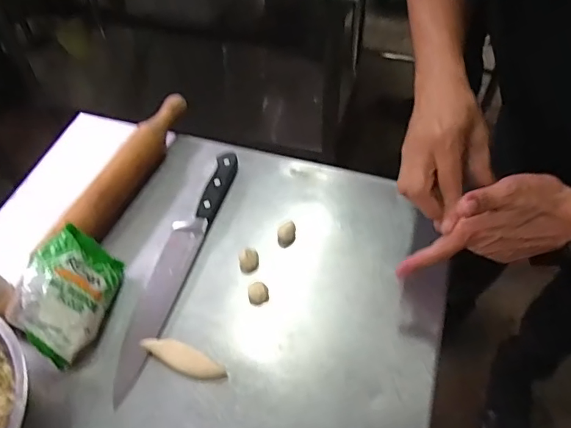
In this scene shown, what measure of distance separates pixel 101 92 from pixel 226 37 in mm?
625

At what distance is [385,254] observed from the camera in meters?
0.619

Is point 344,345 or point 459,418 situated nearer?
point 344,345

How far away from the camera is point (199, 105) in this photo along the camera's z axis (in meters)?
2.332

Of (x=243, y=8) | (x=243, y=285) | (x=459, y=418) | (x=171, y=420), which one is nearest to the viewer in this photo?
(x=171, y=420)

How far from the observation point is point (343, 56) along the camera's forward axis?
175.7cm

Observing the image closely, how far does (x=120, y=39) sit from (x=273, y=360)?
1959mm

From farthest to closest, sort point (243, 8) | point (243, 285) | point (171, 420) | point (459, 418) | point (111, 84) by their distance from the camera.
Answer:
1. point (111, 84)
2. point (243, 8)
3. point (459, 418)
4. point (243, 285)
5. point (171, 420)

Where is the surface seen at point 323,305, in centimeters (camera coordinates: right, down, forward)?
(4.6, 10.9, 58.2)

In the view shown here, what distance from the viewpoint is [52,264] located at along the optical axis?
53.2 centimetres

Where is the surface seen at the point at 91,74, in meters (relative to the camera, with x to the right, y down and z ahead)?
(-0.862, -0.618, 2.161)

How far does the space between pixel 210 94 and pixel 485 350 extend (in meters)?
1.630

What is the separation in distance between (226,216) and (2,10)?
1.748 metres

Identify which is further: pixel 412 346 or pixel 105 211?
pixel 105 211

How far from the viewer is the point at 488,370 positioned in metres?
1.275

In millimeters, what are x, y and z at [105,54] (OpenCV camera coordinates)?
(-787, -699, 2134)

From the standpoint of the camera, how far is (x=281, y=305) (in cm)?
58.3

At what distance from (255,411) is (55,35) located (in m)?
2.001

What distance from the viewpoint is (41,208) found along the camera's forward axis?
71.4 cm

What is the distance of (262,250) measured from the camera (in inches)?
24.79

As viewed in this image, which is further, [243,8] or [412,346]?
[243,8]

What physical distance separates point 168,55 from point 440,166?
1946 mm

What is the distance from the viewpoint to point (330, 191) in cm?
68.2
